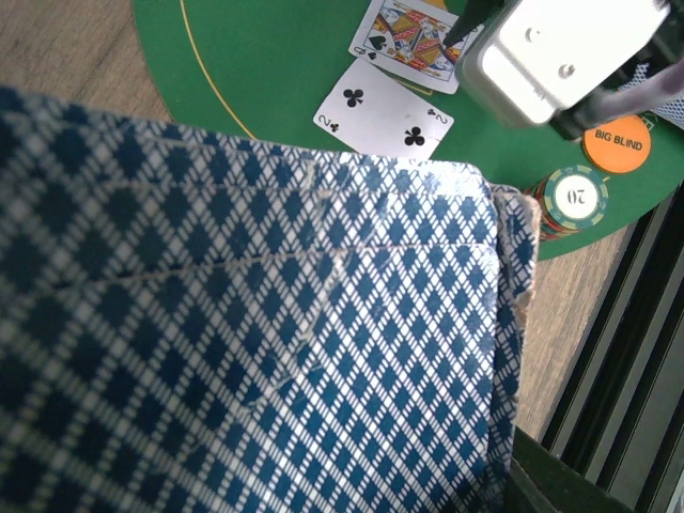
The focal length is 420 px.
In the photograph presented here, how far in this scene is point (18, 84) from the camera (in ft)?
1.000

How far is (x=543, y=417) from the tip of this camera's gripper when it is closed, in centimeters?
24.6

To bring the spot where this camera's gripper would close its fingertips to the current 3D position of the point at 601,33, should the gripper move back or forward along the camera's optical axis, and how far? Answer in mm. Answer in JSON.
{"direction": "forward", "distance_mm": 60}

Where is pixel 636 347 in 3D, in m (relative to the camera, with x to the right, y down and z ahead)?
(0.204, 0.062, 0.292)

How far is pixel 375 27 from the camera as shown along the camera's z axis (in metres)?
0.308

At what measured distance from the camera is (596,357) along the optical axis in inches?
11.50

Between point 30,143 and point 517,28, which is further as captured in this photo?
point 517,28

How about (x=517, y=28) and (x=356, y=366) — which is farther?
(x=517, y=28)

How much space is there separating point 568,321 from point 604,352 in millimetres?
34

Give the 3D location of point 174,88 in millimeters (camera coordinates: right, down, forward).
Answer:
(-125, -126, 303)

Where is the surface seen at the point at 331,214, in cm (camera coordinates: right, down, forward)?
(-0.2, -0.5, 4.9)

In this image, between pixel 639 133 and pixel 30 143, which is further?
pixel 639 133

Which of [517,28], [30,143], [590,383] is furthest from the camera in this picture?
[590,383]

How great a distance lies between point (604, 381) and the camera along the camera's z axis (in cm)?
29.1

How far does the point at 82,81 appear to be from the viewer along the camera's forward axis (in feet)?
1.002

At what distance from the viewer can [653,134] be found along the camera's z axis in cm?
30.2

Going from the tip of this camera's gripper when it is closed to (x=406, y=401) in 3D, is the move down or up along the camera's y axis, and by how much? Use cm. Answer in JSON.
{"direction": "up", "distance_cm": 1.7}

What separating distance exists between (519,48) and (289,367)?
0.157 meters

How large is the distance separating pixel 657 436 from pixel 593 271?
0.393ft

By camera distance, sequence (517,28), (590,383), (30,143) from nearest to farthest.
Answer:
1. (30,143)
2. (517,28)
3. (590,383)

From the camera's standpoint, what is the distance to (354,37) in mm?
308

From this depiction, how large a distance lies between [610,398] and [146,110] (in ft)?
1.278

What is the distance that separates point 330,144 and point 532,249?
26.2 centimetres

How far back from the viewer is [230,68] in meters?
0.305

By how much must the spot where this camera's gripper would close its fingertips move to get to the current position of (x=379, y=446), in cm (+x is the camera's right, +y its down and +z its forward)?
(0.4, -1.1, -4.3)

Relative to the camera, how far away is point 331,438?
49 millimetres

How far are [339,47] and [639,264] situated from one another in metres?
0.270
